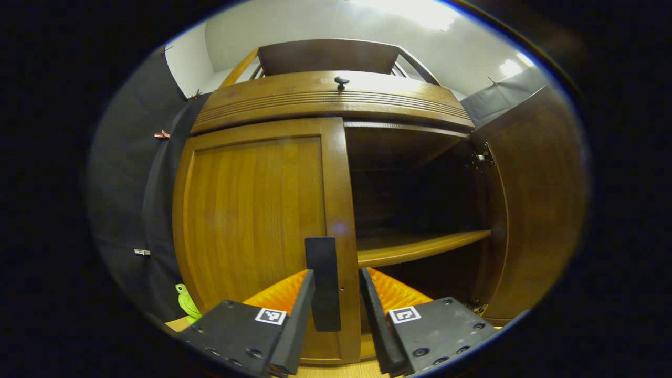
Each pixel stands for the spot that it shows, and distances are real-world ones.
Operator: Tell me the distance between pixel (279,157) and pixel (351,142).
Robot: 15.0 cm
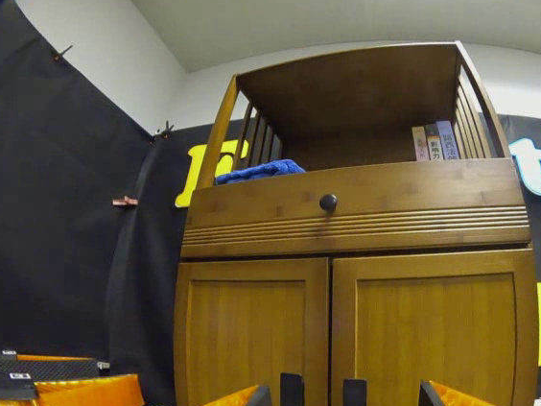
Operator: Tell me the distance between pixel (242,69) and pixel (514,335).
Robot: 245.6 cm
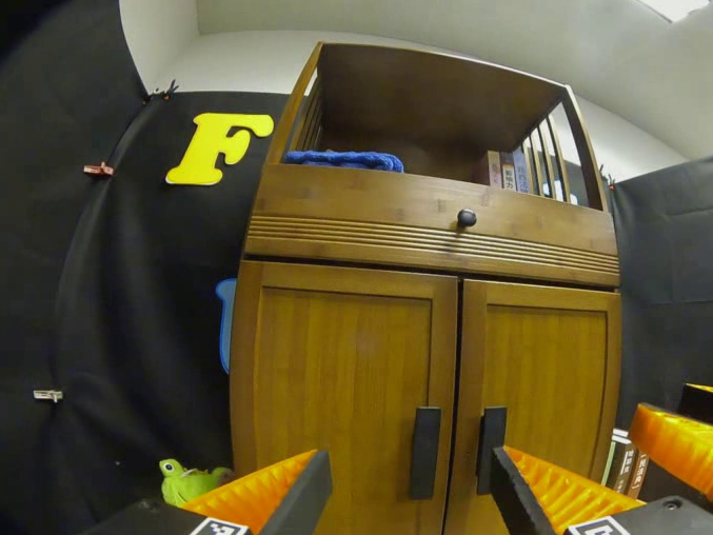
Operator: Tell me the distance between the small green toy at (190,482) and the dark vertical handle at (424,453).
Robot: 40.8 cm
